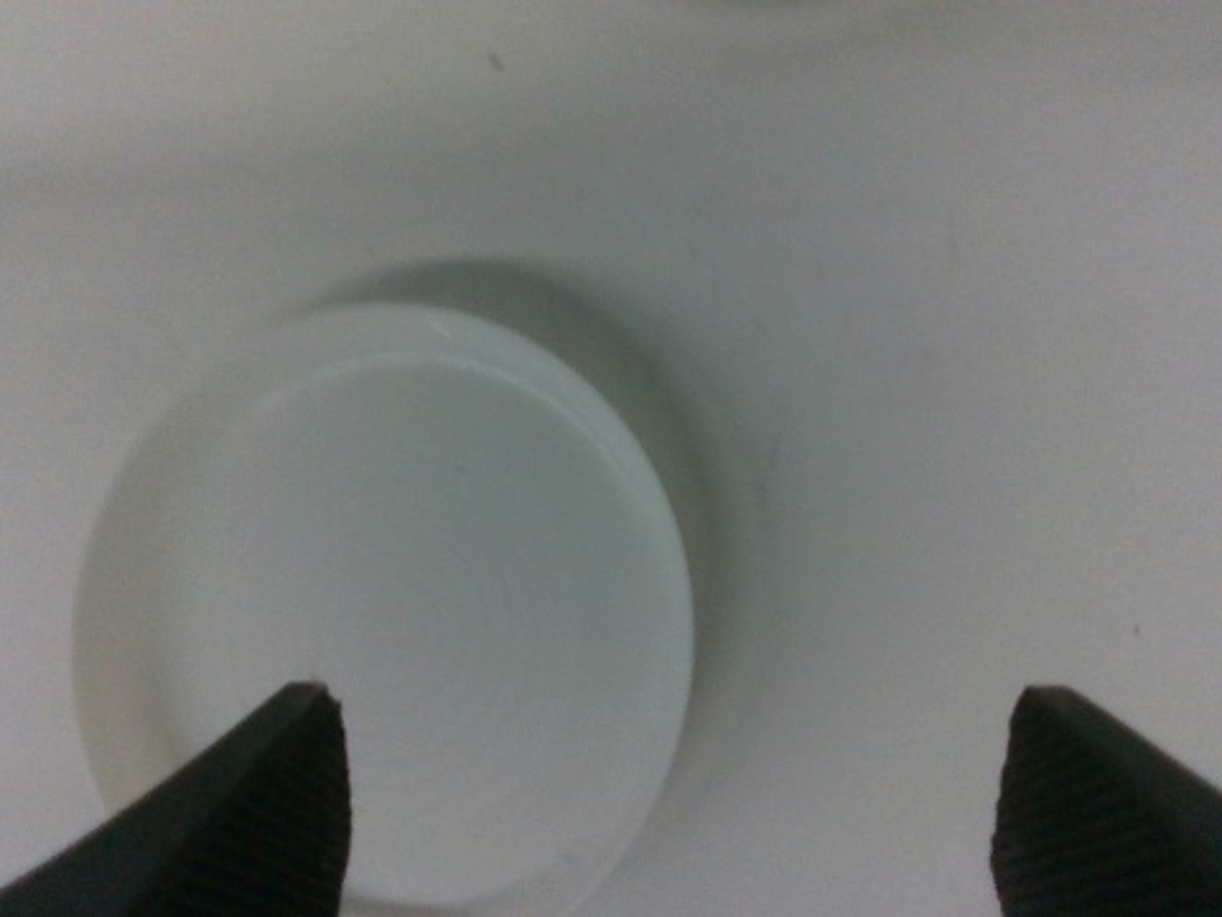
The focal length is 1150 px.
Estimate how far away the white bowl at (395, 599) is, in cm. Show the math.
True size: about 17.8 cm
Edges: (119, 479), (679, 737)
Size in the image = sqrt((679 - 119)^2 + (737 - 479)^2) = 617 px
Depth = focal length * true size / size in the image = 1150 * 17.8 / 617 = 33.2 cm
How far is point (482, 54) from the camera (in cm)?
34.3
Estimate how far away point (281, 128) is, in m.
0.354
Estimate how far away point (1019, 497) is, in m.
0.290
